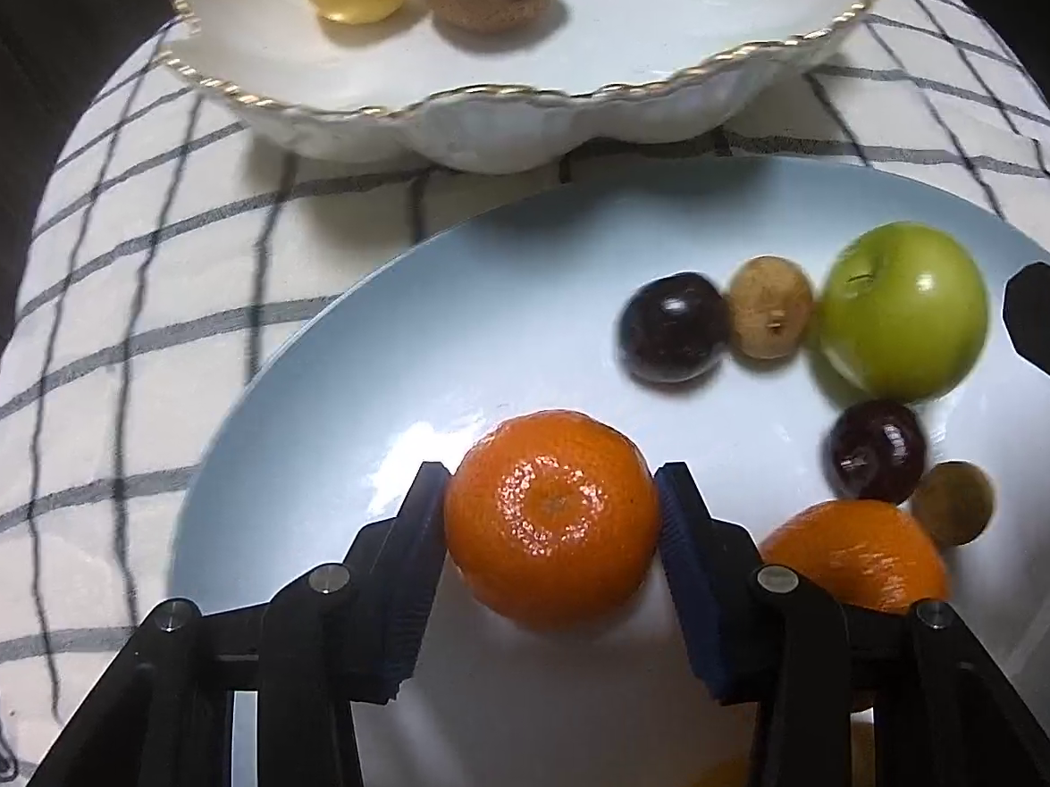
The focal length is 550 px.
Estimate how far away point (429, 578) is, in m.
0.093
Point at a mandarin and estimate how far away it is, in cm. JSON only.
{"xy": [552, 514], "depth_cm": 9.7}
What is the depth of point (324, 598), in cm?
7.0
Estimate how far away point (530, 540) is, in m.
0.095
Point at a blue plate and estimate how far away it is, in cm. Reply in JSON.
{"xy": [309, 374], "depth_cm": 13.5}
